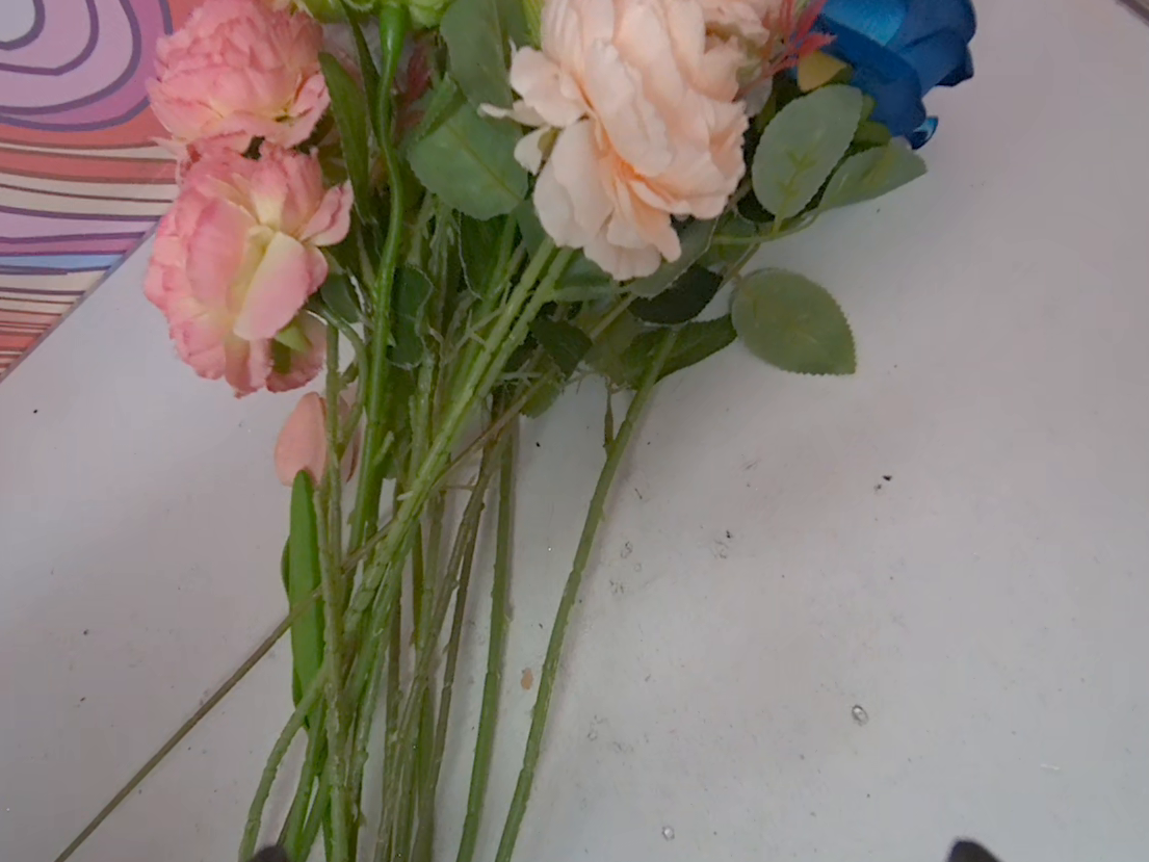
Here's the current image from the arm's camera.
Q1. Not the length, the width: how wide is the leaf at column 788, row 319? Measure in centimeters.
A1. I'd put it at 4.2 centimeters.

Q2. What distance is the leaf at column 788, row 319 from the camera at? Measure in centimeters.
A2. About 26.8 centimeters from the camera.

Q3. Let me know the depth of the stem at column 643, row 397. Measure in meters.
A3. 0.262 meters, roughly.

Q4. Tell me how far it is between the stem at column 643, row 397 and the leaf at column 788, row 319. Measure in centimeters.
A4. Around 6.4 centimeters.

